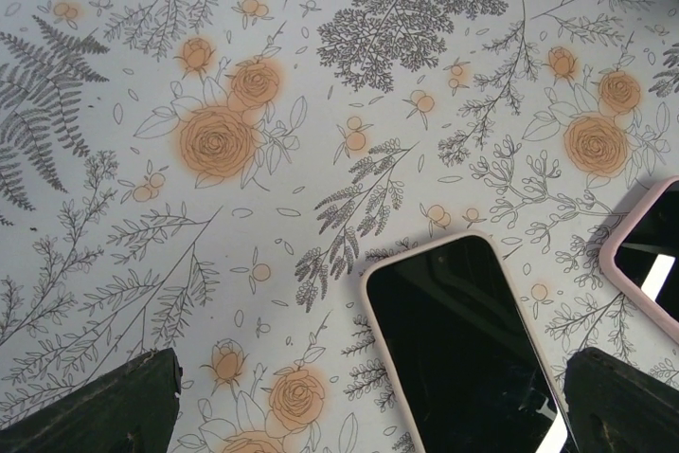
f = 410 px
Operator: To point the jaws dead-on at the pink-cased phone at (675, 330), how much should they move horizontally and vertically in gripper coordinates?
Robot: Right 15.9 cm and down 6.7 cm
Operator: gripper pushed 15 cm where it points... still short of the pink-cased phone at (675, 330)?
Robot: Nope
